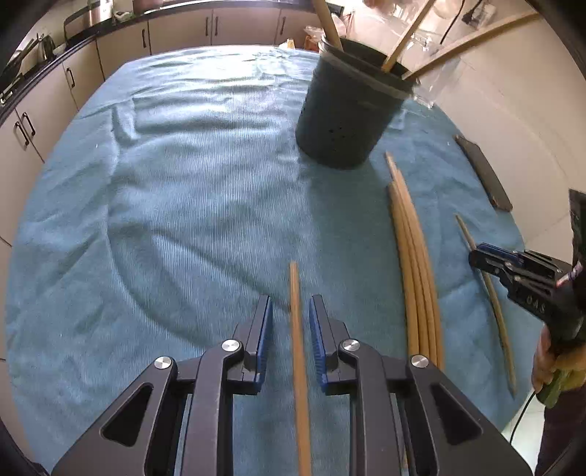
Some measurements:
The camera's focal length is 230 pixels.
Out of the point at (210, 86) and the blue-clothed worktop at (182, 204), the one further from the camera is the point at (210, 86).
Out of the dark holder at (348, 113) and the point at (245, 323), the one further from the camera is the dark holder at (348, 113).
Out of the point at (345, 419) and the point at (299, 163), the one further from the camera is the point at (299, 163).
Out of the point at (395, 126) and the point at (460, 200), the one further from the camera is the point at (395, 126).
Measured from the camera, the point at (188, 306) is 11.8 cm away.
